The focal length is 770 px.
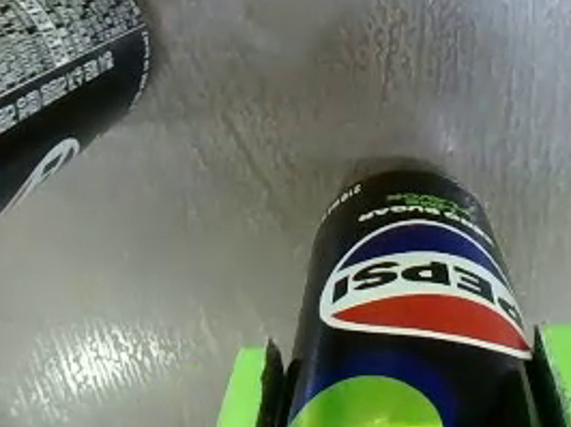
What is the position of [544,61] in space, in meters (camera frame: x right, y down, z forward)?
(0.069, -0.041, 0.196)

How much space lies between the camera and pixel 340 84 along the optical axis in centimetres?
20.6

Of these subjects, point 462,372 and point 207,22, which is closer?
point 462,372

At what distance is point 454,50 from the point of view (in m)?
0.198

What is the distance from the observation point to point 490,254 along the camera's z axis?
0.166 m

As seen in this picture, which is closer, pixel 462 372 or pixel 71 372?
pixel 462 372

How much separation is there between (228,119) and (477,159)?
0.070m

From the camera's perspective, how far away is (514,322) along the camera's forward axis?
135 millimetres

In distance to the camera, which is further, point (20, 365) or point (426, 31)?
point (20, 365)

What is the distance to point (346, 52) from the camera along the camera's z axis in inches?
7.96

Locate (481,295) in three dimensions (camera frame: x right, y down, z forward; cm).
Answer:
(3.6, 1.5, 13.8)

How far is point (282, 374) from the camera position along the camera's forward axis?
142mm

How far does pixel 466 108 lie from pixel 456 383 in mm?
112

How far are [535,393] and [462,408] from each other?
0.076 ft

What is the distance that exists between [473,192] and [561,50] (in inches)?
1.85

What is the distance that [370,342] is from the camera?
0.397ft

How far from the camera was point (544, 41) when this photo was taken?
0.194 m
